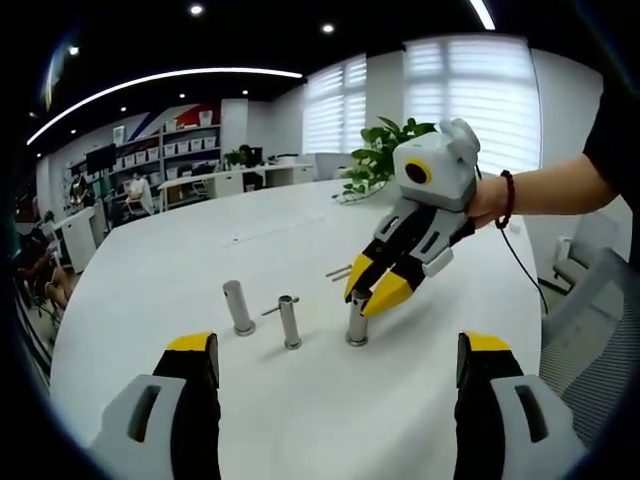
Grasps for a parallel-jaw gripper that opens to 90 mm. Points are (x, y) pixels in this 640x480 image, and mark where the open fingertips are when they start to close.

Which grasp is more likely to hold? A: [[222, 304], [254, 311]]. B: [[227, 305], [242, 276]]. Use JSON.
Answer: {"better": "A", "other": "finger_hits_object"}

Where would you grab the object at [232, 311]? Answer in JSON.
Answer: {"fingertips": [[220, 312], [255, 302]]}

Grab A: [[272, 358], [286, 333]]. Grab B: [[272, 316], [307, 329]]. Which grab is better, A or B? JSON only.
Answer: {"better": "B", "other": "misses"}

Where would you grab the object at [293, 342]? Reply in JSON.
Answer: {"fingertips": [[271, 325], [306, 321]]}

